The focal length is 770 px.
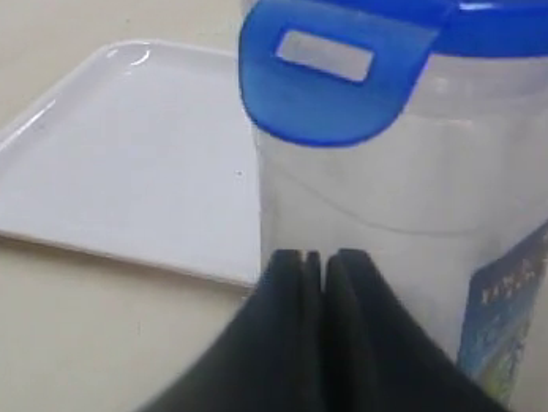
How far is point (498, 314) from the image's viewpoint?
0.582ft

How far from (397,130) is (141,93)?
0.331 m

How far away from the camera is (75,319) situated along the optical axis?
31.1 cm

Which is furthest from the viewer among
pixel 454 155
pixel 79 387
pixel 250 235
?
pixel 250 235

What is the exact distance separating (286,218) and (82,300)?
0.543ft

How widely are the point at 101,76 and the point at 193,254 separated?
173 mm

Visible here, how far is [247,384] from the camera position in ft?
0.267

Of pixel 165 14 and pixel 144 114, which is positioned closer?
pixel 144 114

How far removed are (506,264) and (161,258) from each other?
191 mm

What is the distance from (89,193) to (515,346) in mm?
236

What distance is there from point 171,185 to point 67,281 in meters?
0.074

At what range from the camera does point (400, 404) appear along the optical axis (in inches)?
2.99

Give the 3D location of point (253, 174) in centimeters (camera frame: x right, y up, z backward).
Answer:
(-1.0, 1.6, -38.8)

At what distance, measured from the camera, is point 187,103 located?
0.444 metres

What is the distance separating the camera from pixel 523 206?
6.23 inches

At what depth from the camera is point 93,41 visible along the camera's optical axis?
51.0 cm

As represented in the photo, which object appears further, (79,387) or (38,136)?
(38,136)

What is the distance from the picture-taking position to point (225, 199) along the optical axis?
1.216 ft

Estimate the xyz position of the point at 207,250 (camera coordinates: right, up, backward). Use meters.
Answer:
(-0.028, -0.019, -0.342)

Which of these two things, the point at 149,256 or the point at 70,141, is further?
the point at 70,141

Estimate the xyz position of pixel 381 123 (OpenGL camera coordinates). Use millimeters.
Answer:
(17, 13, -123)

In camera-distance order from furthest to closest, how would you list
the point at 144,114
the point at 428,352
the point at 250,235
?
the point at 144,114 > the point at 250,235 > the point at 428,352

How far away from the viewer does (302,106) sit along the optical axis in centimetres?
12.8
